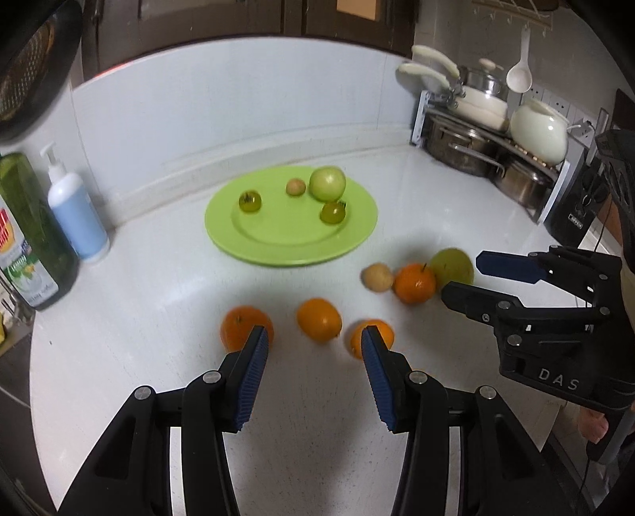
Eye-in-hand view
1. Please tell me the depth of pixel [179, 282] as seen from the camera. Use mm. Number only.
235
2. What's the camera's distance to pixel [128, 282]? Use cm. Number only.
23.0
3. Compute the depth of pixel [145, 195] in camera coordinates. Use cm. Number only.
30.8
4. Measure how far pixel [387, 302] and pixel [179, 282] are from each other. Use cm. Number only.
21.8
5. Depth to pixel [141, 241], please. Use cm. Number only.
27.7
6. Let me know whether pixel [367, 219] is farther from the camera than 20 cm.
Yep.
